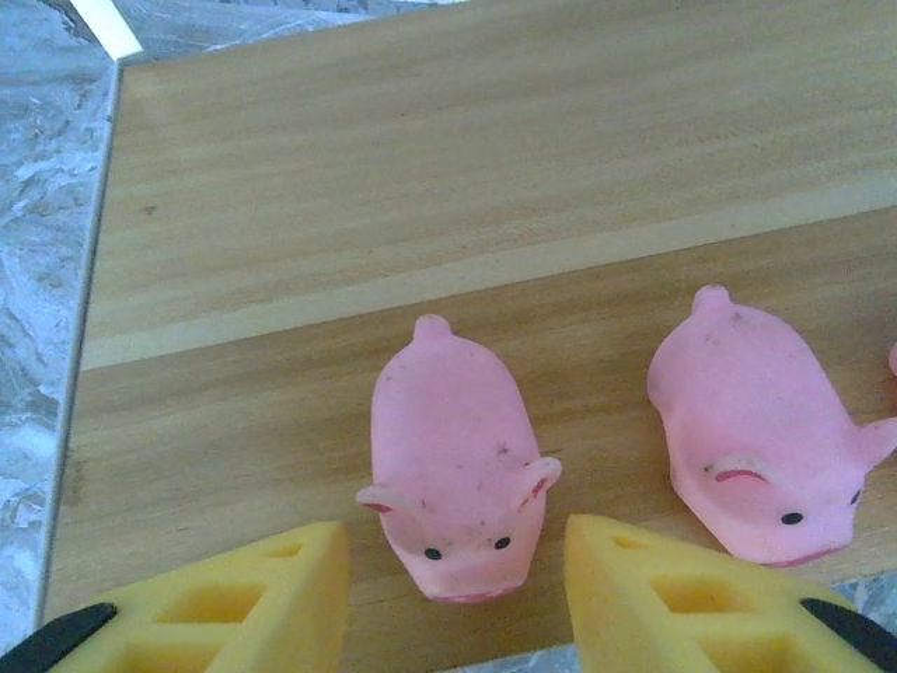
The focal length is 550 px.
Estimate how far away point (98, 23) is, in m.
0.177
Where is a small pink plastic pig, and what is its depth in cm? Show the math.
Position in the image: (449, 435)
Edges: (386, 368), (528, 571)
Apparent size = sqrt((528 - 386)^2 + (571 - 368)^2) = 248 px
True size ≈ 4.4 cm
Distance from the camera = focal length * true size / apparent size = 550 * 4.4 / 248 = 9.8 cm
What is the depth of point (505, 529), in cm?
8.7
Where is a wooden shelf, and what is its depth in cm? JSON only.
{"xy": [421, 168], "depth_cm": 15.5}
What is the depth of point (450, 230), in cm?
14.4
